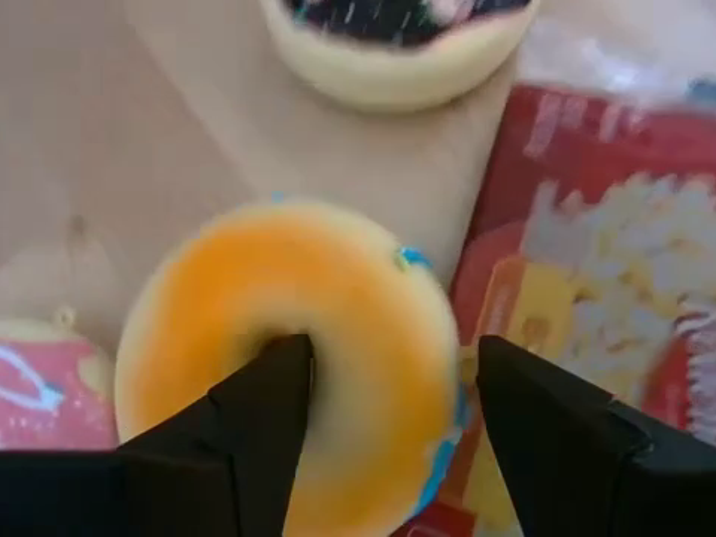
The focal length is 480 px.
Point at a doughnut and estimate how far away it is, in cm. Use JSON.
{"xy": [291, 267], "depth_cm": 10.6}
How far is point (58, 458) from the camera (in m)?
0.035
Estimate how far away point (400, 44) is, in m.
0.123
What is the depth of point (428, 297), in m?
0.103
